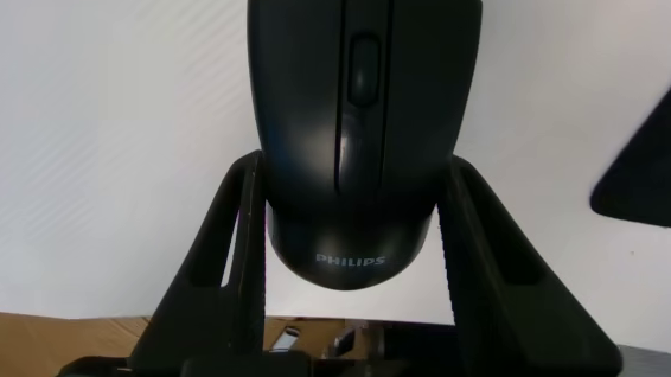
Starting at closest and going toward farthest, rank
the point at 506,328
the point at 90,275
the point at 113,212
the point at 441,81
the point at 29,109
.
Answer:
the point at 506,328, the point at 441,81, the point at 29,109, the point at 113,212, the point at 90,275

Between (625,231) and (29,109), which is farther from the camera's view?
(625,231)

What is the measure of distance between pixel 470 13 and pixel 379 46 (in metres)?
0.03

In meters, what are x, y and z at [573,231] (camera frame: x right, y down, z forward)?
(0.147, 0.027, 0.244)

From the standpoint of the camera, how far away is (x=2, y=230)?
9.44 inches

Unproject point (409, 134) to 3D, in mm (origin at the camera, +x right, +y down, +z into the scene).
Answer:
(19, -14, 101)

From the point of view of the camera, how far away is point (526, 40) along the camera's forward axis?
0.18 meters

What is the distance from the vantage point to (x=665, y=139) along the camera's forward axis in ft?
0.67

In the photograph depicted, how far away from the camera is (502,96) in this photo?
19.1cm

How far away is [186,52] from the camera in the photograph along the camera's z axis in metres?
0.18

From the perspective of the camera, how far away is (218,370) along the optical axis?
0.206 ft

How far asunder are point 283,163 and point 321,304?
0.20 metres

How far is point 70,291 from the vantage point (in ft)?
0.90

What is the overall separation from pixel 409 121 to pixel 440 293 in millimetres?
205

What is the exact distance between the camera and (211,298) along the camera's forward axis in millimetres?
80

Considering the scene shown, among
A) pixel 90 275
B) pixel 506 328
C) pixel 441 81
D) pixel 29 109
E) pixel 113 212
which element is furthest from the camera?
pixel 90 275

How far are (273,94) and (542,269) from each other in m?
0.08

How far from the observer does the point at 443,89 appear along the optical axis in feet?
0.33

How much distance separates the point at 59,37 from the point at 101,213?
4.24 inches

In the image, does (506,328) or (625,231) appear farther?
(625,231)

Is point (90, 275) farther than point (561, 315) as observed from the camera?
Yes

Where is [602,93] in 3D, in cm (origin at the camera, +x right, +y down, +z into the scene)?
(13.1, -4.7, 19.1)
